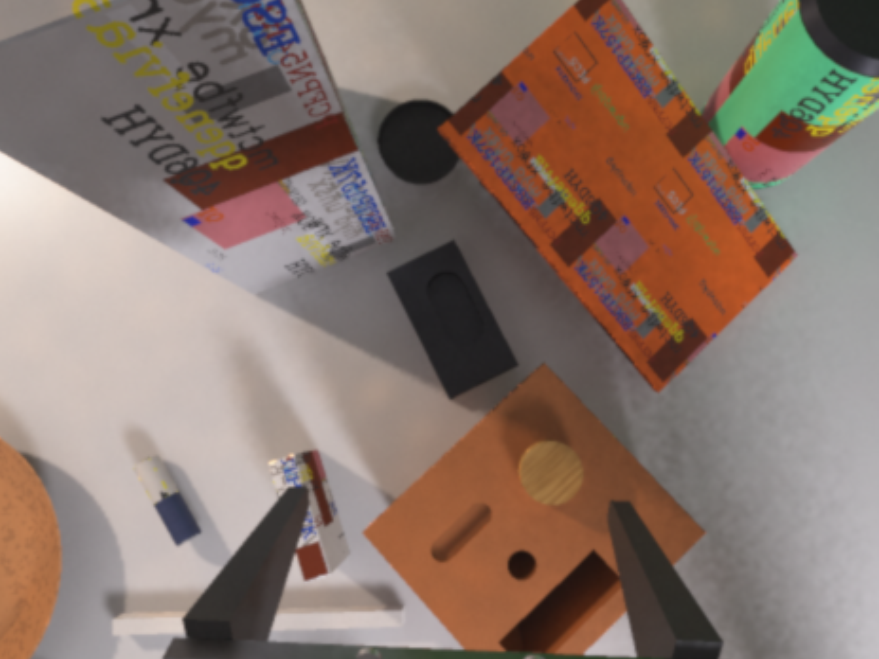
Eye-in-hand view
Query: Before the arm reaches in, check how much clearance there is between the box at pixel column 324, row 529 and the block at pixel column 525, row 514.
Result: 2.8 cm
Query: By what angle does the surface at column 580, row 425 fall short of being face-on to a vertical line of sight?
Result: 0 degrees
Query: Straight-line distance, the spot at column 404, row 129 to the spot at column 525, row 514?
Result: 23.7 cm
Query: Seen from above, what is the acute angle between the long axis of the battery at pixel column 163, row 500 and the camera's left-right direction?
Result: 58 degrees
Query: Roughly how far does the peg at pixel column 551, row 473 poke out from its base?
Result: 1.1 cm
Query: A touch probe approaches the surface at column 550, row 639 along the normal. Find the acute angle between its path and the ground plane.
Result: 0 degrees
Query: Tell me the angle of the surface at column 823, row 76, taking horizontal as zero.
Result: 90 degrees
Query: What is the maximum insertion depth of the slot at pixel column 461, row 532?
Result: 0.3 cm
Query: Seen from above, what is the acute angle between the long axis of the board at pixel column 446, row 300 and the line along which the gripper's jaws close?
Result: 61 degrees
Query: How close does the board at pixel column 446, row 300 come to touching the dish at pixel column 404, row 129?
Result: 3.9 cm
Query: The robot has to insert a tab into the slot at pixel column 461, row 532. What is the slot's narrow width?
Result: 1.0 cm
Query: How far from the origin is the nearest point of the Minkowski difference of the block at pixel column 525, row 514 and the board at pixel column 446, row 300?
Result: 0.8 cm
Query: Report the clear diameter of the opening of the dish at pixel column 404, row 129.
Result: 4.9 cm
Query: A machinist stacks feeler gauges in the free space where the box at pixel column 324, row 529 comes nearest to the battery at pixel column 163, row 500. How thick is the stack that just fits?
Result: 6.0 cm
